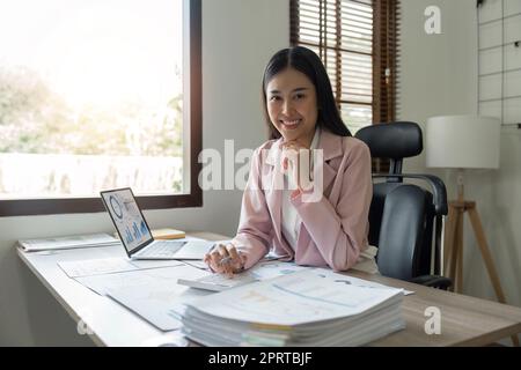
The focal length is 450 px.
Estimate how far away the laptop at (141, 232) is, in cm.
155.7
